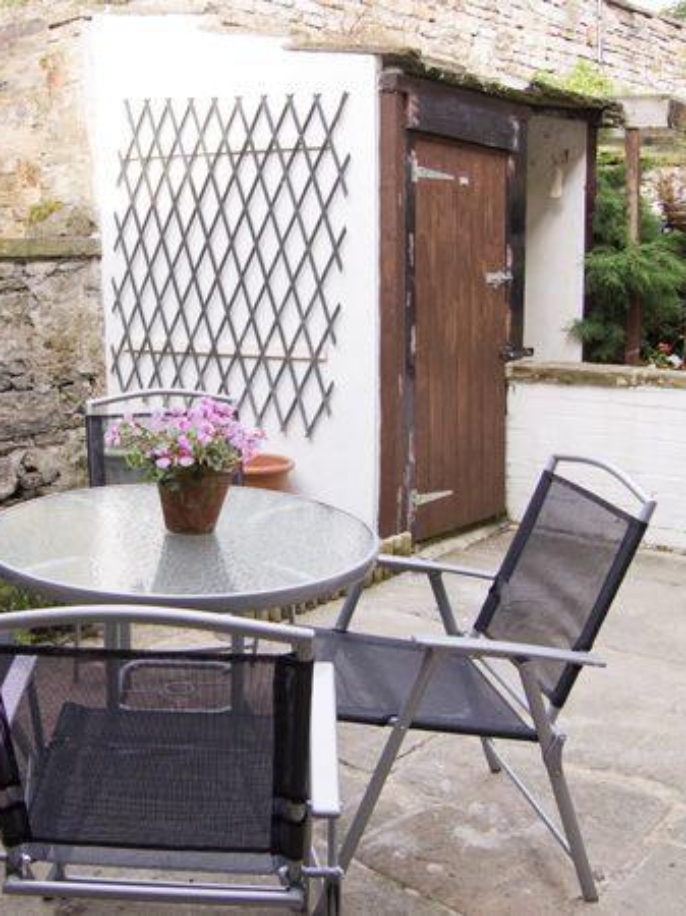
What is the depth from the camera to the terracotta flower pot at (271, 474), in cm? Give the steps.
Edges: (242, 470), (293, 470)
Real span parallel to the image plane ≈ 23.6 cm
Apparent span = 293 - 242 = 51 px
Focal length ≈ 1030 px
Depth = focal length · real span / apparent span = 1030 · 23.6 / 51 = 476.6 cm
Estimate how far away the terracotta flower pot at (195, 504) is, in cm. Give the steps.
Edges: (156, 484), (233, 484)
Real span parallel to the image plane ≈ 18.2 cm
Apparent span = 233 - 156 = 77 px
Depth = focal length · real span / apparent span = 1030 · 18.2 / 77 = 243.5 cm
